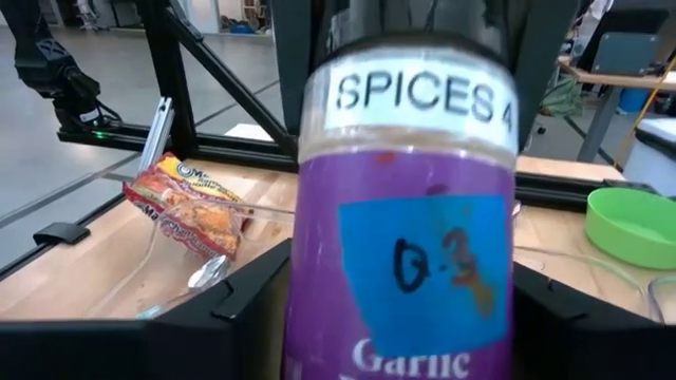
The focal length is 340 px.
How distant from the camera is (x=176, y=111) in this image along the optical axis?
55.9cm

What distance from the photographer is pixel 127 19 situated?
195.27 inches

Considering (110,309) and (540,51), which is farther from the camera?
(110,309)

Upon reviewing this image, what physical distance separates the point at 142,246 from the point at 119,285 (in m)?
0.06

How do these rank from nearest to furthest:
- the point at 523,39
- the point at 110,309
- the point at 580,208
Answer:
the point at 523,39, the point at 110,309, the point at 580,208

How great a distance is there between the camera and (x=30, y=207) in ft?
6.25

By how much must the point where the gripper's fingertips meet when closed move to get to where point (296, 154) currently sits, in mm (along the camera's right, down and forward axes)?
(-79, -79, 435)

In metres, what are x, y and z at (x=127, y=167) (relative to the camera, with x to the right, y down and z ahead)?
(-1.498, -0.180, 2.390)

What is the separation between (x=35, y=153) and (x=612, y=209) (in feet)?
10.91

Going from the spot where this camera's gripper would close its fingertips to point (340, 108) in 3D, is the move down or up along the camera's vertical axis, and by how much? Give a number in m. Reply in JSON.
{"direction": "up", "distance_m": 0.033}

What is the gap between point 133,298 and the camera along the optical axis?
332 mm

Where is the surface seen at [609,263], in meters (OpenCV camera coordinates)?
(0.310, 0.081, 0.387)

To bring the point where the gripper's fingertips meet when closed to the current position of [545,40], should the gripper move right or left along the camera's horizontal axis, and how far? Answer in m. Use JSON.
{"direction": "right", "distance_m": 0.032}

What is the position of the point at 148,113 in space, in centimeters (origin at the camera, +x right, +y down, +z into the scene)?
(-171.8, -71.3, 304.7)

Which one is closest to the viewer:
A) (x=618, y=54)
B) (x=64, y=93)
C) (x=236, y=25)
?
(x=64, y=93)

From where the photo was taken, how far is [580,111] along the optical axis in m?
3.31

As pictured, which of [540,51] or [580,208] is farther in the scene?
[580,208]

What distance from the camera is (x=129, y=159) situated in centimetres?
248.5

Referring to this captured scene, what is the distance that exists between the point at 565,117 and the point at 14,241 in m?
4.27

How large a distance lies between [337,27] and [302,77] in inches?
0.59

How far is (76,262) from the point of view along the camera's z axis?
1.228ft

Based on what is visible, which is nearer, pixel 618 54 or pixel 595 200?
pixel 595 200

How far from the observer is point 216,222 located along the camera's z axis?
1.169 feet

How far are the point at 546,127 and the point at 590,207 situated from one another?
3.24m

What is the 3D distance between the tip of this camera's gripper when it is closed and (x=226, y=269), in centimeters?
28.6

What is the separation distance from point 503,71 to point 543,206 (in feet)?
1.64

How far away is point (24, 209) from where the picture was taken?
189.2cm
